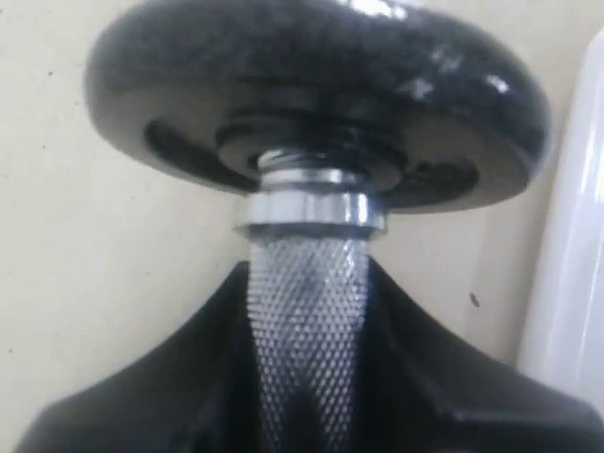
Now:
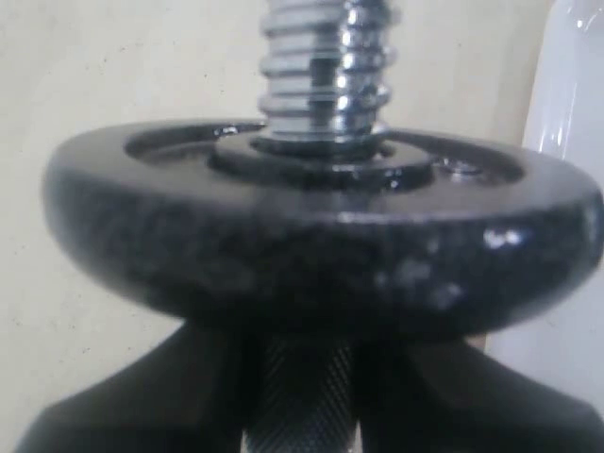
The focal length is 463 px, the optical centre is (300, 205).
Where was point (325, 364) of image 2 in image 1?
moved
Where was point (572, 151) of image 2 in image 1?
[577, 281]
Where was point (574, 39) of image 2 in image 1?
[584, 115]
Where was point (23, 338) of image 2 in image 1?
out of view
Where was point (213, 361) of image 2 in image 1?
on the gripper
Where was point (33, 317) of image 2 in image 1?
out of view
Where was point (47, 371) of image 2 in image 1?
out of view
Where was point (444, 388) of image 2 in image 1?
on the gripper
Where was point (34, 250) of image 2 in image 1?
out of view
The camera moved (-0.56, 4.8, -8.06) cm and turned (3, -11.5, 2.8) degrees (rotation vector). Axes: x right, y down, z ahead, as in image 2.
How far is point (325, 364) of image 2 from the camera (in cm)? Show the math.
In image 1: it moved, so can't triangulate
Depth ~ 9.0 cm
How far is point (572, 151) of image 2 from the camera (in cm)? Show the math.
In image 1: (577, 281)
Lens distortion: small
With the camera's turn undone = (577, 281) rotated by (-3, 11.5, -2.8) degrees = (732, 302)
Shift in x = 732 - 572 = 160 px
Pixels from centre = 732 - 300 = 432 px
Depth = (focal length * move right - pixels from centre * move ahead) / shift = (463 * (-0.56) - 432 * (-8.06)) / 160 = (-259.28 - (-3481.92)) / 160 = 3222.64 / 160 = 20.1 cm
